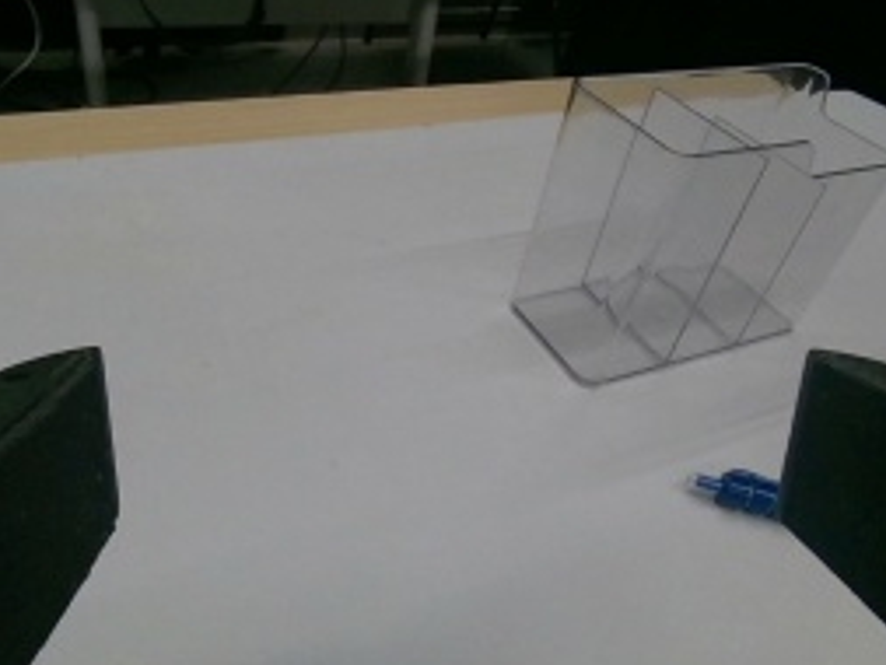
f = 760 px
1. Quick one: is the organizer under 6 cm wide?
no
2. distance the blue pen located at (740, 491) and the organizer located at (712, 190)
about 10 cm
